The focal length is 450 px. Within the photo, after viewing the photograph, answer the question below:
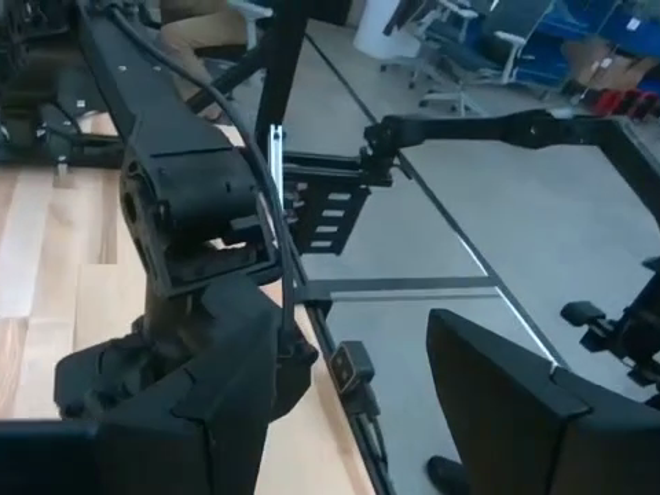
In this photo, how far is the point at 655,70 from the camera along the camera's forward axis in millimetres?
5081

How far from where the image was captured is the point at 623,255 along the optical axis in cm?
291.6

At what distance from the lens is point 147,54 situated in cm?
31.2

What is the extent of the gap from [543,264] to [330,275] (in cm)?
132.9

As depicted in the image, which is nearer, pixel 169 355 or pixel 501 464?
pixel 501 464

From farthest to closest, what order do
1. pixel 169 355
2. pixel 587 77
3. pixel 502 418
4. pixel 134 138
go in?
pixel 587 77 → pixel 169 355 → pixel 134 138 → pixel 502 418

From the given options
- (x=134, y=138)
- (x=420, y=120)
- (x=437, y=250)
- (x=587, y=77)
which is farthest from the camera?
(x=587, y=77)

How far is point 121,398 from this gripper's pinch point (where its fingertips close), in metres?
0.249

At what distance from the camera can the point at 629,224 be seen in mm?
3327

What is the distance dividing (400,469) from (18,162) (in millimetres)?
1262

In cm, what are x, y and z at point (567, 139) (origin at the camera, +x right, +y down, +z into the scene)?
(34.7, -15.8, 66.0)

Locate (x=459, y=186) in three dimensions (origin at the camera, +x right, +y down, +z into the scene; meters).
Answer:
(0.863, -0.408, 2.995)

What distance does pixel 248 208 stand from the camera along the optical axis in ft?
0.908

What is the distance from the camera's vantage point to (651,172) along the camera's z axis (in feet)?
2.012

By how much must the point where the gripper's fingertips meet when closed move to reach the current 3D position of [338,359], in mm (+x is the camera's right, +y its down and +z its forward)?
(3, 108, 398)

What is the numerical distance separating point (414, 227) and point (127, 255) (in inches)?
78.52

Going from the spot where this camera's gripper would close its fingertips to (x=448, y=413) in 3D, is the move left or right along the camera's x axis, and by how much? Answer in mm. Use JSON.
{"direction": "right", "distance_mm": 18}

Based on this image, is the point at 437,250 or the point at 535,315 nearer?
the point at 535,315

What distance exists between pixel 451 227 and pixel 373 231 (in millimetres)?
532

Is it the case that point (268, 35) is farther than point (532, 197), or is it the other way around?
point (532, 197)

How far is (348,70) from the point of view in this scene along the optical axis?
410.7cm

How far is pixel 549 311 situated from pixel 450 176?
3.976 ft

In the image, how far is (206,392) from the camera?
6.4cm

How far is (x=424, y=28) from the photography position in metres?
4.101

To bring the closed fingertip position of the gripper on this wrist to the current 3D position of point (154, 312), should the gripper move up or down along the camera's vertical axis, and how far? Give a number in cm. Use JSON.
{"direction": "down", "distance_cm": 2.3}

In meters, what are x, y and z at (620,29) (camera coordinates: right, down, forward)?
(3.127, -2.346, 4.852)

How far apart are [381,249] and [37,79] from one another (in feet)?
5.765
